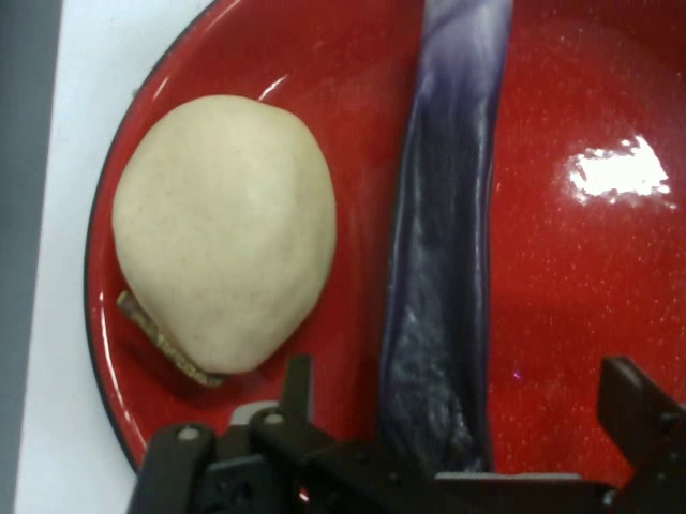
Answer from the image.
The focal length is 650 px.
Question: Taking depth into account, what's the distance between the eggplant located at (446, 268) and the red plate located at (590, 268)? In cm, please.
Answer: 5.2

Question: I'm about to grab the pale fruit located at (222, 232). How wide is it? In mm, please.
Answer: 82

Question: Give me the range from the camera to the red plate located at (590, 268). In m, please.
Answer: 0.228

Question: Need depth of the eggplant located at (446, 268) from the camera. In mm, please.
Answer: 220

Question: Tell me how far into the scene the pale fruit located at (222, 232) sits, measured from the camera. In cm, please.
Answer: 19.1

